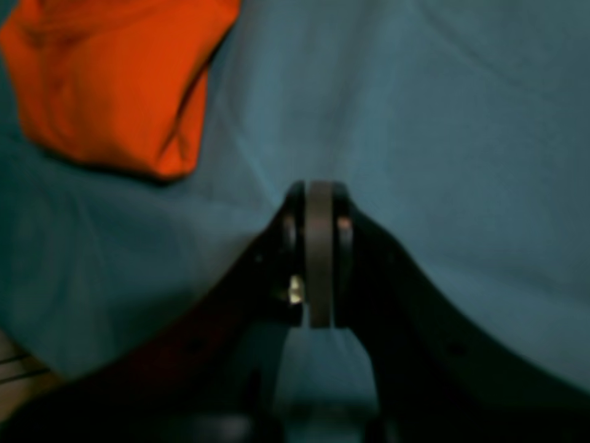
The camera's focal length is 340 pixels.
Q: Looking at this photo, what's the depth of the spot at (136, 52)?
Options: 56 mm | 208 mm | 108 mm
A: 208 mm
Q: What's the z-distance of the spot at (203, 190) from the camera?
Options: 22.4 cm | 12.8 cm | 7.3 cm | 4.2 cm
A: 22.4 cm
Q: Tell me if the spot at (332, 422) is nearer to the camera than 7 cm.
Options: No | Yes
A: No
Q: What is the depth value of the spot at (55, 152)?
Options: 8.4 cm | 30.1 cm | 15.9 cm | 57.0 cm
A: 30.1 cm
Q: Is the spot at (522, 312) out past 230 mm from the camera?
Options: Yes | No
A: No
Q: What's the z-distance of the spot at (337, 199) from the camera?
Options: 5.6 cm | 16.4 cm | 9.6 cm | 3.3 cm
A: 9.6 cm
